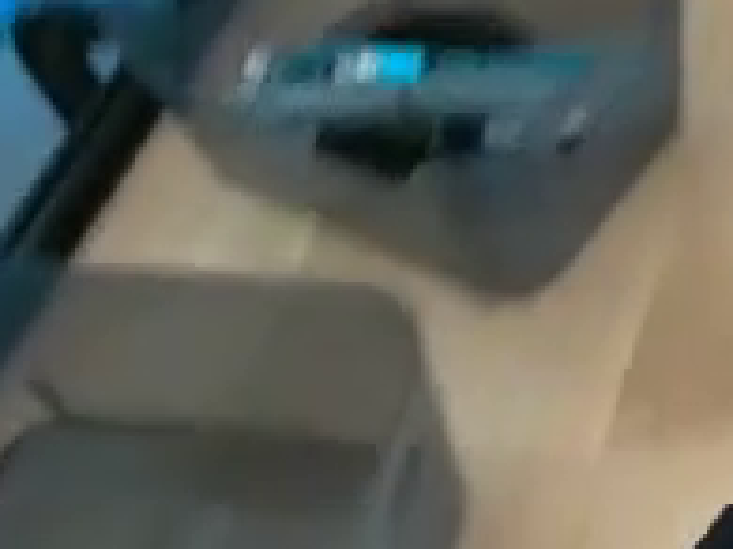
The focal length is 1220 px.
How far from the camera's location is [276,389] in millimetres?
431

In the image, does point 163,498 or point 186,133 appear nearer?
point 163,498

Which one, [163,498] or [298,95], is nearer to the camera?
[163,498]

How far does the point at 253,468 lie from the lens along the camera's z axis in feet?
1.421

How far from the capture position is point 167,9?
0.514m

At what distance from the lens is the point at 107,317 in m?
0.426

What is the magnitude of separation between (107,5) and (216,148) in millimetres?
66

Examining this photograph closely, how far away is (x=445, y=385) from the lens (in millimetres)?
432

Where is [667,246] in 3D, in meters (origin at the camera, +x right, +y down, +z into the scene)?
(0.111, -0.011, 0.441)

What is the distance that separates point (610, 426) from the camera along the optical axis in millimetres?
399

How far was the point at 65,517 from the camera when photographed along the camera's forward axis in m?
0.446

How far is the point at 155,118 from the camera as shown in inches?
22.53

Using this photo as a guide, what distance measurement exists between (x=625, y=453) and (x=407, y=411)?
9.5 centimetres

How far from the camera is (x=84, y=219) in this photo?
544mm

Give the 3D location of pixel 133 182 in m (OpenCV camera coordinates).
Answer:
(-0.094, -0.038, 0.551)

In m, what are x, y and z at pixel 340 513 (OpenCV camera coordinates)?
(-0.007, 0.079, 0.411)

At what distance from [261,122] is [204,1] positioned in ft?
0.245

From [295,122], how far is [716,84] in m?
0.168

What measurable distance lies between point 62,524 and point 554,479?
17.2cm

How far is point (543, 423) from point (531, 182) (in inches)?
3.18
